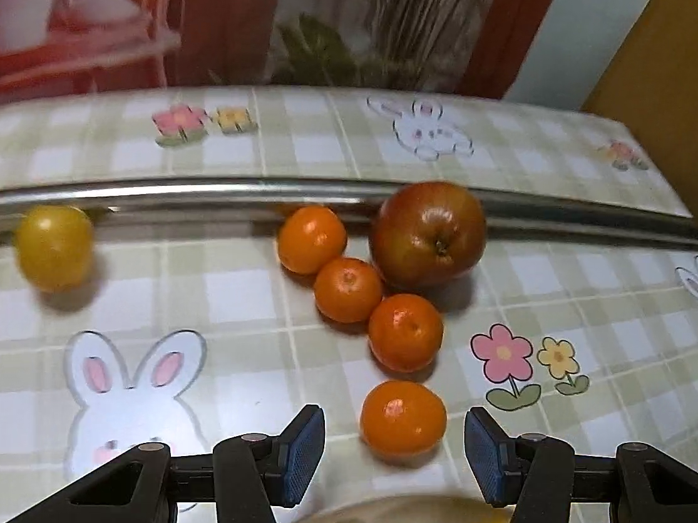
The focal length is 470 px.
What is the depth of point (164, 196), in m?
0.231
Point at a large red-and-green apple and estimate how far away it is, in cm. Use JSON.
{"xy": [428, 243], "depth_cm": 23.2}
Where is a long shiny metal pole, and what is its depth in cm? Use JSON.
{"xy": [183, 196], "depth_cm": 23.5}
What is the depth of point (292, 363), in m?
0.227
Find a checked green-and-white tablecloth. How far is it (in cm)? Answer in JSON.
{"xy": [620, 284], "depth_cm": 33.9}
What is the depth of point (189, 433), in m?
0.192
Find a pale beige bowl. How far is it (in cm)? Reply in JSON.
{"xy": [339, 515], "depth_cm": 16.9}
